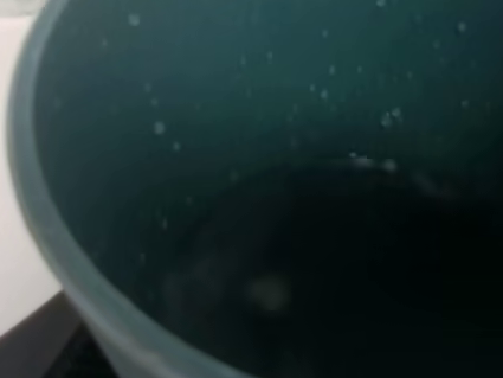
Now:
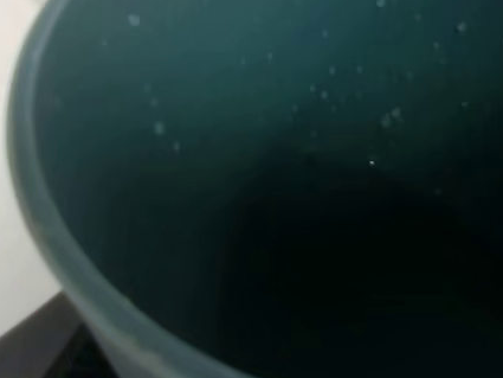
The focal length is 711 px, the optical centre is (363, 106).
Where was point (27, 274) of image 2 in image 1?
[7, 264]
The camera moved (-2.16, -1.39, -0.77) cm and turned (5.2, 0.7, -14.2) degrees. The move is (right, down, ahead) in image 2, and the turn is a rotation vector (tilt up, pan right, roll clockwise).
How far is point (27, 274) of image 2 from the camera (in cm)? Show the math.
Same point in image 1: (7, 264)
Lens distortion: small
Without the rotation = (7, 264) rotated by (-5.2, -0.7, 14.2) degrees = (-47, 237)
Disparity in x = -47 - 27 = -74 px
Pixels from centre = -47 - 363 = -410 px
Depth = (focal length * move right - pixels from centre * move ahead) / disparity = (711 * (-2.16) - (-410) * (-0.77)) / (-74) = (-1535.76 - 315.7) / (-74) = -1851.46 / (-74) = 25.0 cm
